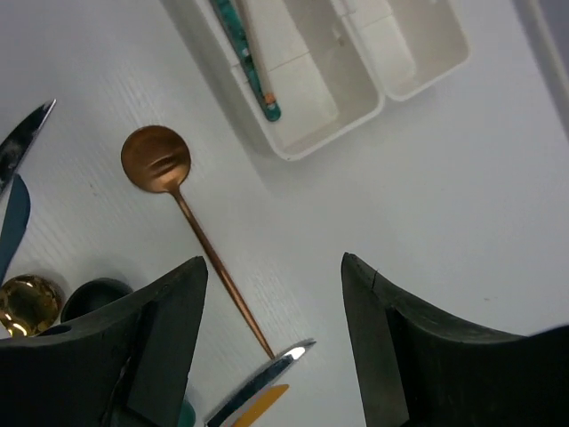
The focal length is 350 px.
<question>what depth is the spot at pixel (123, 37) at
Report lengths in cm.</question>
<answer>Around 26.0 cm</answer>
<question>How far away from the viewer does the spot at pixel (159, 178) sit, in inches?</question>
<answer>Around 10.1 in</answer>
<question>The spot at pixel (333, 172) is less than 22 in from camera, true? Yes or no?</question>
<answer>Yes</answer>
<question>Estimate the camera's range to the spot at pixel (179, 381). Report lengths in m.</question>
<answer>Around 0.110 m</answer>
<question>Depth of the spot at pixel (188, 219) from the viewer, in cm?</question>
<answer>Around 27.3 cm</answer>
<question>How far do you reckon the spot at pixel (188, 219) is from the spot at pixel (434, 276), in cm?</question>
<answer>Around 24.0 cm</answer>
